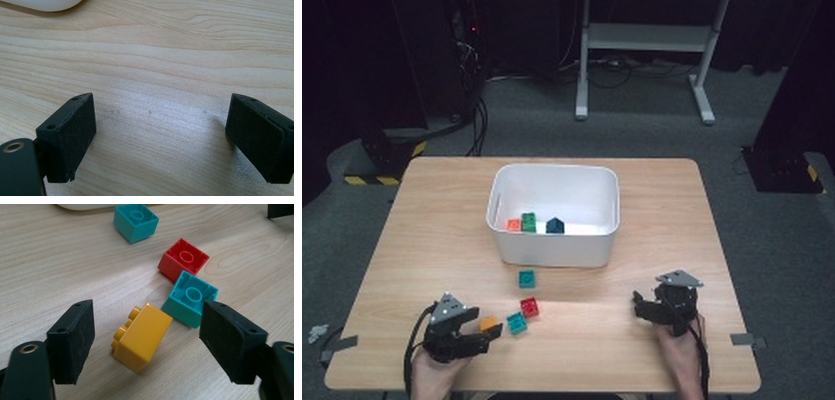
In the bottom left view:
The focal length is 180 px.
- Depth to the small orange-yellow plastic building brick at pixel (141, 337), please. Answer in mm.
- 98 millimeters from the camera.
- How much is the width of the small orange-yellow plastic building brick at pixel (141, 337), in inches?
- That'd be about 0.9 inches.
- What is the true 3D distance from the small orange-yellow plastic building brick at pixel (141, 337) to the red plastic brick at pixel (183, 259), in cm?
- That's roughly 8.5 centimeters.
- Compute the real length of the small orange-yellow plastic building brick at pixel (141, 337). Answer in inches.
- Estimated 1.6 inches.
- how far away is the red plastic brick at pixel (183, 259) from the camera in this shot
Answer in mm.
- Looks like 150 millimeters.
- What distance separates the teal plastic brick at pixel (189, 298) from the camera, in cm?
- The camera is 13.0 centimeters from the teal plastic brick at pixel (189, 298).
